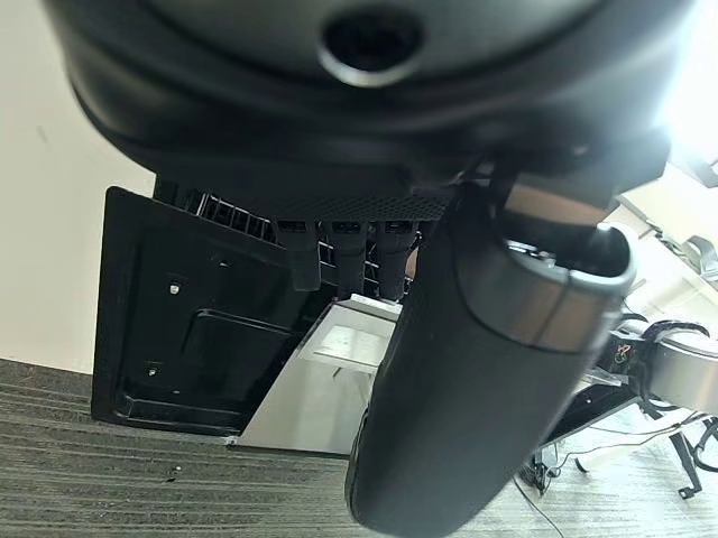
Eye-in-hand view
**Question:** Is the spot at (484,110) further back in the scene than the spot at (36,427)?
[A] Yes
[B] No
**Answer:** [B]

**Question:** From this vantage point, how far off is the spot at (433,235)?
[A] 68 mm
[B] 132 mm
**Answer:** [A]

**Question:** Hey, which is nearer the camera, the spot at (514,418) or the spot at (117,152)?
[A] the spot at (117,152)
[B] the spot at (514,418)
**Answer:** [B]

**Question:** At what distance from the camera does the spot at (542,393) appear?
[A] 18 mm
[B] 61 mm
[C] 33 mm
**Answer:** [B]

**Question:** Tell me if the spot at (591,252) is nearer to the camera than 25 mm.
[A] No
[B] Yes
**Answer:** [A]

